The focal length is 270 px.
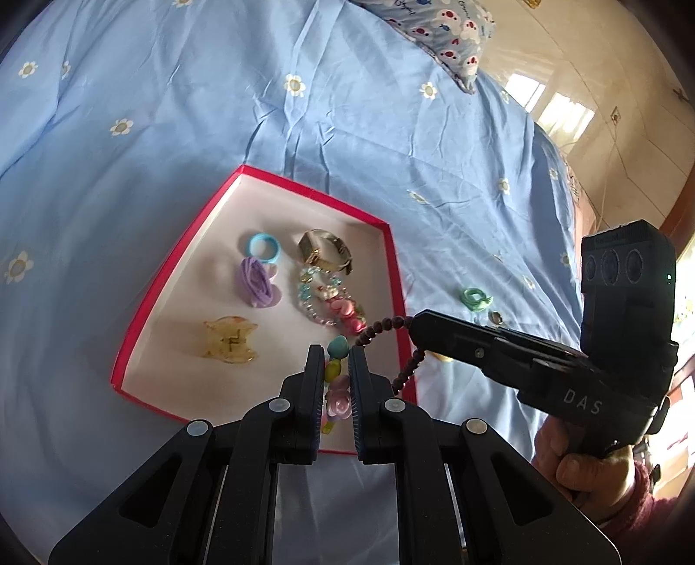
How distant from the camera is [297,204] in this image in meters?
0.328

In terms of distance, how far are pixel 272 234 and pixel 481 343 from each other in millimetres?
229

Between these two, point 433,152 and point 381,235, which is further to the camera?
point 433,152

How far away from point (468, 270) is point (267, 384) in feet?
1.188

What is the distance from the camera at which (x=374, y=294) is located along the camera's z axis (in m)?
0.283

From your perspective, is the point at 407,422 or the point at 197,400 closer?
the point at 407,422

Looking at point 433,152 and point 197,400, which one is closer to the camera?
point 197,400

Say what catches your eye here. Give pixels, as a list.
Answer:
- purple hair tie (256, 283)
- pastel bead bracelet (334, 373)
- blue ring (260, 247)
- gold watch (326, 252)
- dark bracelet (386, 327)
- green hair tie (475, 298)

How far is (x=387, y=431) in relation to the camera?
0.070 metres

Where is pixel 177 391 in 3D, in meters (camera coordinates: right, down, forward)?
(-0.105, 0.070, 0.146)

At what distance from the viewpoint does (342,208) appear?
33.8 centimetres

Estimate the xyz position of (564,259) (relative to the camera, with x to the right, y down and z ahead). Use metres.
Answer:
(0.704, -0.083, 0.594)

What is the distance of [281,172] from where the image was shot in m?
0.398

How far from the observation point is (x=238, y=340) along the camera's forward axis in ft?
0.561

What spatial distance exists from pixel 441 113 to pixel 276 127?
39.1 centimetres

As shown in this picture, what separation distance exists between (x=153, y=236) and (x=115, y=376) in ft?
0.523

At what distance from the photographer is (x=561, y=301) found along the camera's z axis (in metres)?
0.566

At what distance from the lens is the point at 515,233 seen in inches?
24.23
